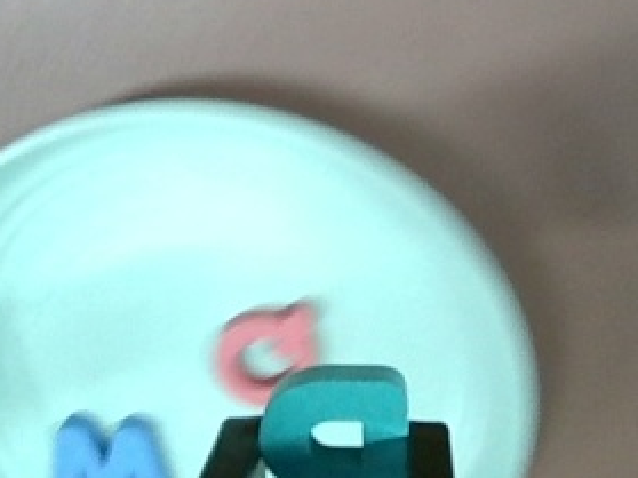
The range from the camera to the spot at [314, 222] is 269 mm.
The camera depth at the spot at [527, 117] is 259 mm.
Relative to the camera, the spot at [463, 351] sits at a depth of 277 mm.
In camera coordinates, the spot at [136, 293] has a depth of 287 mm.
Looking through the camera, the spot at [49, 186] is about 267 mm away.
Straight-line distance, the spot at [136, 293] to the spot at [556, 140]: 139 mm.
Along the camera's viewing axis, the spot at [556, 140] is 261 mm out.
